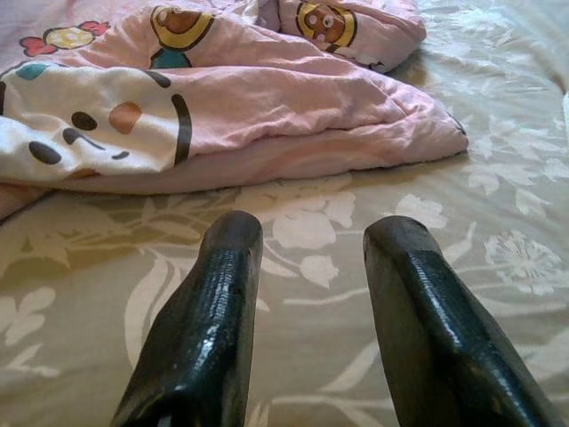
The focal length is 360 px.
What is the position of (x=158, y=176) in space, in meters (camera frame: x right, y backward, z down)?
(-0.102, -0.294, -0.029)

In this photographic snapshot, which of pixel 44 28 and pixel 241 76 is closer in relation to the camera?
pixel 241 76

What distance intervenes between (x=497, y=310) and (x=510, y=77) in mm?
329

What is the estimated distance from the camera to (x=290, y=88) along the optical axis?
0.32 metres

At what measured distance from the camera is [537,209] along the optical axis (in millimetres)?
307

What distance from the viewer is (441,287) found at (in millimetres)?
66

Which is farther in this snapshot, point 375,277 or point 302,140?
point 302,140

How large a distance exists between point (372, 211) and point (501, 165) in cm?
14.6

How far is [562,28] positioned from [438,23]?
17.1 cm

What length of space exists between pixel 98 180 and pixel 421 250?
27.4 cm

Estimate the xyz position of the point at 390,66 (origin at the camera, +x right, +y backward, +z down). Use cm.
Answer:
(13.1, -43.5, -17.7)

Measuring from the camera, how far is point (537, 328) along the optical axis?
244 millimetres

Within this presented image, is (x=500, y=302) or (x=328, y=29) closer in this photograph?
(x=500, y=302)

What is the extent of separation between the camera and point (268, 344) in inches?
9.66

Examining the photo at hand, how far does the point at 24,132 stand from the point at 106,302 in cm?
14.7

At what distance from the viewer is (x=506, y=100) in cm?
41.1

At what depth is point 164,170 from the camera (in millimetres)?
289

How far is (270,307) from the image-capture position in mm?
260

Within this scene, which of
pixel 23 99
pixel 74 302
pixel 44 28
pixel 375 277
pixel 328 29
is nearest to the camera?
pixel 375 277

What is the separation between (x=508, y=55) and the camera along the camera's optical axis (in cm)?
47.1

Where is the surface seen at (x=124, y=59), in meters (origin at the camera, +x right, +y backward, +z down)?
(-0.160, -0.361, -0.154)

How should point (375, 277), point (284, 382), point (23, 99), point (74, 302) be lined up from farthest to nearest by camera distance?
point (23, 99)
point (74, 302)
point (284, 382)
point (375, 277)

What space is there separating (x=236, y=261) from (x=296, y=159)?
10.10 inches
